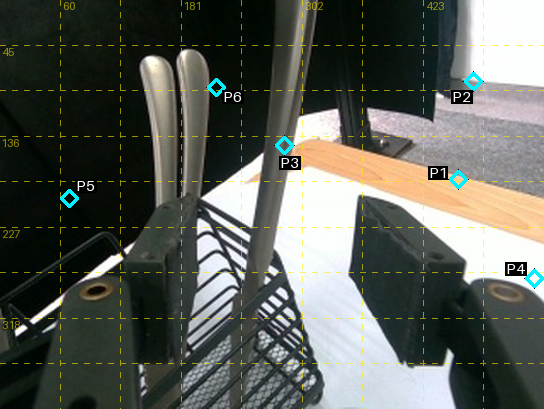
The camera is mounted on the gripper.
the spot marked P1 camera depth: 39.2 centimeters
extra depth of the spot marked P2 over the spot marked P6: 45.2 centimeters
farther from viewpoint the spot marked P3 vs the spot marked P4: The spot marked P4
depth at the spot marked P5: 99.7 centimeters
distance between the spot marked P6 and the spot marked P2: 113.2 centimeters
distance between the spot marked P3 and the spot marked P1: 32.3 centimeters
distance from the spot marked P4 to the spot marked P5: 105.1 centimeters
